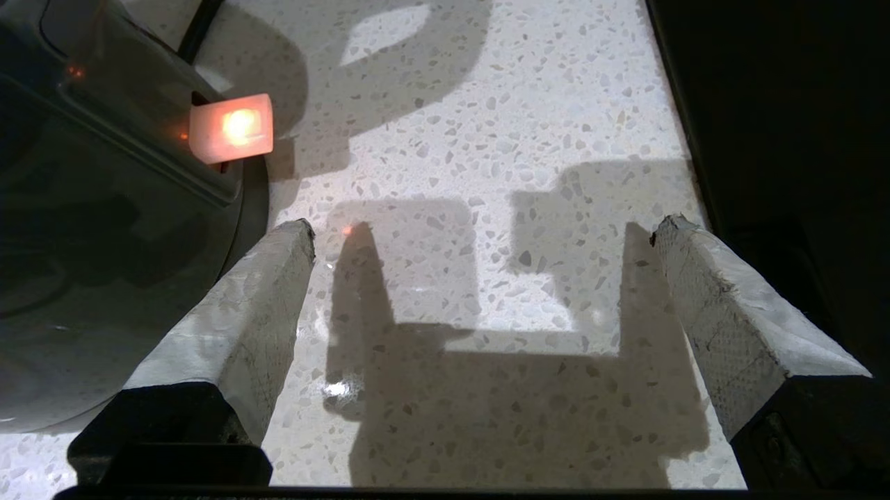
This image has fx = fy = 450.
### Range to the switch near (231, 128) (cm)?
12 centimeters

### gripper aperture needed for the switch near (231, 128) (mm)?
23 millimeters

